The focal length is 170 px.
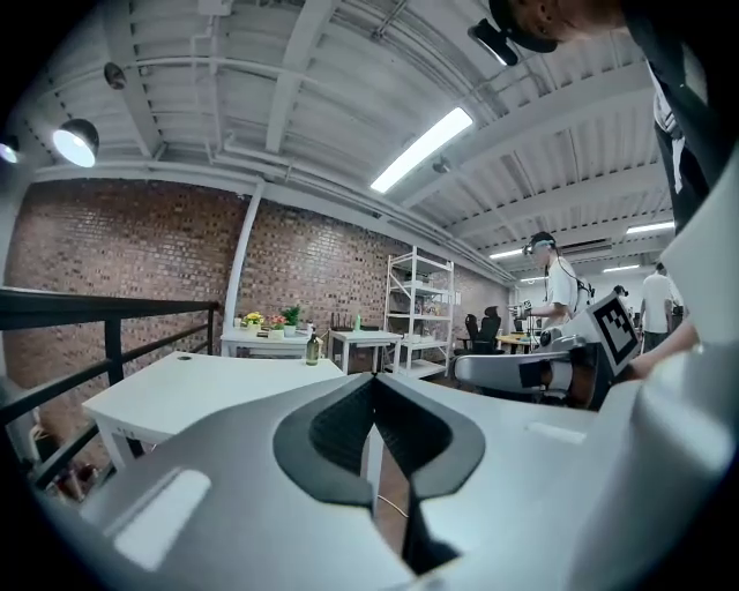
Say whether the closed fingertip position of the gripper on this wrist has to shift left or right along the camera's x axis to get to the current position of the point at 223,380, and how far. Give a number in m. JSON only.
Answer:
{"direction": "left", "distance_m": 0.497}

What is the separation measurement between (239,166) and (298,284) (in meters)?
1.56

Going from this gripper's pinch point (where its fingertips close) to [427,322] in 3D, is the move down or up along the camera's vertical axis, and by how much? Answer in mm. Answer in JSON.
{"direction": "down", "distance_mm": 429}

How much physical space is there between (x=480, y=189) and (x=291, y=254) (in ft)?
8.68

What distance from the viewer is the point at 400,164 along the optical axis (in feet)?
4.28

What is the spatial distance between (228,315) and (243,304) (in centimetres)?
21.8

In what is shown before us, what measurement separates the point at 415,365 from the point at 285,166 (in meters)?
3.04

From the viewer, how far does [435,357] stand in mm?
3010

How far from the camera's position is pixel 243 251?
1.52 metres

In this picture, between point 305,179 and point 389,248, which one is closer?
point 305,179

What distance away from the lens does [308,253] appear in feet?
6.54

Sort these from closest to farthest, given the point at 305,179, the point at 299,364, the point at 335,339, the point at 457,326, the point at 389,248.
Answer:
1. the point at 299,364
2. the point at 305,179
3. the point at 335,339
4. the point at 389,248
5. the point at 457,326

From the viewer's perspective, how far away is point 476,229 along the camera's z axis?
103.56 inches

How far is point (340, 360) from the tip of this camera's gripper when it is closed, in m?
2.16

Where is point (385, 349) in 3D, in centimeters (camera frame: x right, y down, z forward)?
(22.1, 79.7, 246.4)

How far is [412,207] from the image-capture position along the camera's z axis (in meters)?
2.63

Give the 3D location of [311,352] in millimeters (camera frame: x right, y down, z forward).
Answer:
(-269, 267, 754)

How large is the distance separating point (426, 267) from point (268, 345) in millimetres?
2181

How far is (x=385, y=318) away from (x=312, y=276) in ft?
3.79

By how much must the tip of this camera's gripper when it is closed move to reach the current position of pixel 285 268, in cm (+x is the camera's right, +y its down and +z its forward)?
(-96.4, -35.3, 174.7)

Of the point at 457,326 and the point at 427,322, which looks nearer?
the point at 427,322

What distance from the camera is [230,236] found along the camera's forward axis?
5.008 feet

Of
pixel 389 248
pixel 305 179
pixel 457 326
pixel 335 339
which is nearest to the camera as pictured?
pixel 305 179

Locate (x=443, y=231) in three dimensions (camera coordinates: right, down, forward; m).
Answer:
(1.224, -1.048, 2.661)

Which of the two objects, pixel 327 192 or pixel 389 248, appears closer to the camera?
pixel 327 192

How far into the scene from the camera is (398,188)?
215.5 cm

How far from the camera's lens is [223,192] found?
4.784 ft
